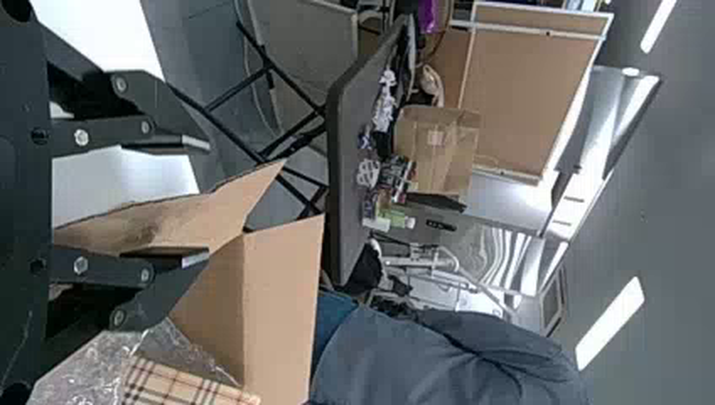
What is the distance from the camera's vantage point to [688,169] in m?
2.616

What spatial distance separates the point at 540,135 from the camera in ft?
9.821

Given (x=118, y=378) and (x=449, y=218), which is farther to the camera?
(x=449, y=218)

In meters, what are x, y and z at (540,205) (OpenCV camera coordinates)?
(2.190, 0.047, 4.364)

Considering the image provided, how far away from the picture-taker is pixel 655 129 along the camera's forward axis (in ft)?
10.108

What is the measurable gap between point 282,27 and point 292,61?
0.525ft

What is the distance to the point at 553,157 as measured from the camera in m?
3.172

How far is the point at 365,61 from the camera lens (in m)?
0.976

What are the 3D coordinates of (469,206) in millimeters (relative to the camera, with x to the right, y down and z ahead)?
(1368, 68, 4473)

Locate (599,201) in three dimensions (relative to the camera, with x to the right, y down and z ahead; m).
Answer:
(2.548, 0.005, 3.822)

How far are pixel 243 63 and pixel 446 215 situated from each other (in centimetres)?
322.2

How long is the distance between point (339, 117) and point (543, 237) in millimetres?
3930

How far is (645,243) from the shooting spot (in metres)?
2.976

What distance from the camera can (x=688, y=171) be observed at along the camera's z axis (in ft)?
8.576

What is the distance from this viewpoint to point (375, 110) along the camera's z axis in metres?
1.149

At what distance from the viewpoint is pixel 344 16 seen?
1.370 meters

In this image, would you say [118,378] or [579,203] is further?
[579,203]

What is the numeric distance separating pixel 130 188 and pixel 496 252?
4584 millimetres

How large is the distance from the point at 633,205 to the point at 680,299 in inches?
38.04

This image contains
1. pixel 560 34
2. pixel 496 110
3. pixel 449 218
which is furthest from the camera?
pixel 449 218

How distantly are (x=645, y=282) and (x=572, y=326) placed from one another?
130.7 centimetres

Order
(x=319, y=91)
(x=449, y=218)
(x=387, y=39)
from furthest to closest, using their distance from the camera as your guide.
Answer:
(x=449, y=218) → (x=319, y=91) → (x=387, y=39)
